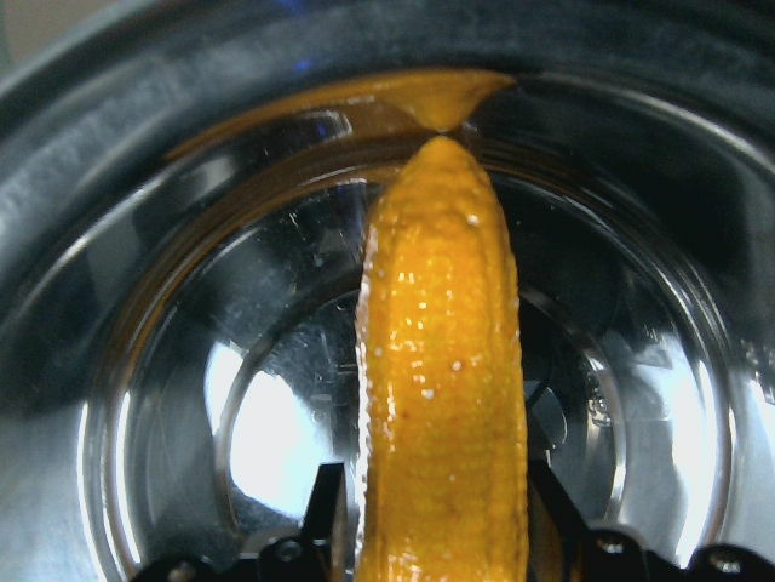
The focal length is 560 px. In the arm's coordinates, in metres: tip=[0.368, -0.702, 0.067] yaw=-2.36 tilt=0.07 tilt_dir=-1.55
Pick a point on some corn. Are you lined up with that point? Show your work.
Corn: pixel (442, 405)
Going straight down, the gripper lands at: (432, 497)
Gap right in the image ≈ 0.000 m
Gap up in the image ≈ 0.033 m
Image right, in the arm's axes = (cos(yaw), sin(yaw)) = (cos(-2.36), sin(-2.36)) = (-0.710, -0.704)
Image up, in the arm's axes = (-sin(yaw), cos(yaw)) = (0.704, -0.710)
Move = gap right × image right + gap up × image up = 0.000 × (-0.710, -0.704) + 0.033 × (0.704, -0.710) = (0.023, -0.023) m
New position = tip + move = (0.368, -0.702) + (0.023, -0.023) = (0.391, -0.725) m
Length of the move = √(0.023² + (-0.023)²) = 0.033 m
Lined up (within 0.02 m)? 0.033 ≥ 0.02, so no
